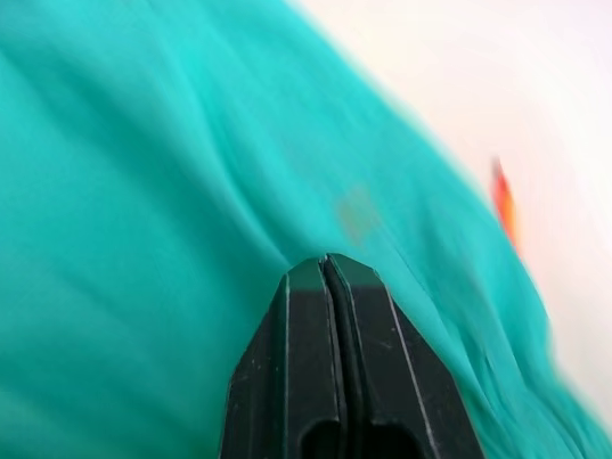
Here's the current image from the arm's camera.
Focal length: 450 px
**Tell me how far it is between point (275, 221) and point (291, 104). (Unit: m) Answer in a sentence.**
The distance from point (275, 221) to point (291, 104) is 0.043m.

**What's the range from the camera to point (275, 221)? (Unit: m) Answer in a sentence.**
The photo places point (275, 221) at a depth of 0.102m.

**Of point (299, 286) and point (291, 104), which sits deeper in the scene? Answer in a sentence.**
Seen from the camera, of point (299, 286) and point (291, 104) the further one is point (291, 104).

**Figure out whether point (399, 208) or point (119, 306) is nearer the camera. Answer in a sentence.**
Of point (119, 306) and point (399, 208), the one in front from the camera's view is point (119, 306).

